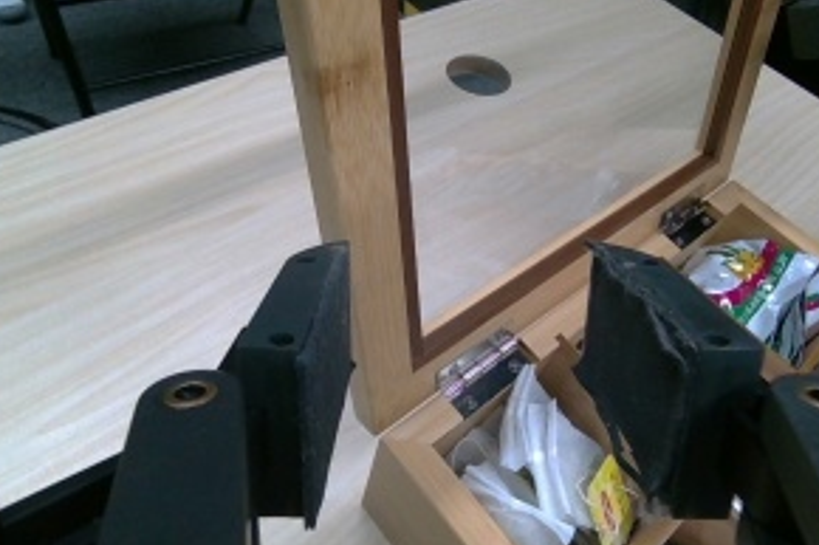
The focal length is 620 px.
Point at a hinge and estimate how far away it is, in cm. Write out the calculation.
Pixel: (489, 365)
Edges: (468, 350), (498, 391)
Span in pixels = √((498 − 468)² + (391 − 350)²) = 51 px
Actual span ≈ 1.8 cm
Distance = focal length × actual span ÷ span in pixels = 620 × 1.8 ÷ 51 = 21.9 cm
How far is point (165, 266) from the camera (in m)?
0.315
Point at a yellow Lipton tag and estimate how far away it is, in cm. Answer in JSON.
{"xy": [608, 504], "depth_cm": 21.1}
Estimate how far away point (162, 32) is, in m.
1.416
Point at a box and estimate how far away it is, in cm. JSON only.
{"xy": [427, 151], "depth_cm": 16.8}
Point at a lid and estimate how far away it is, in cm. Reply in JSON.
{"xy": [506, 142], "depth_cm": 19.2}
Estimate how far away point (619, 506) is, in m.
0.216
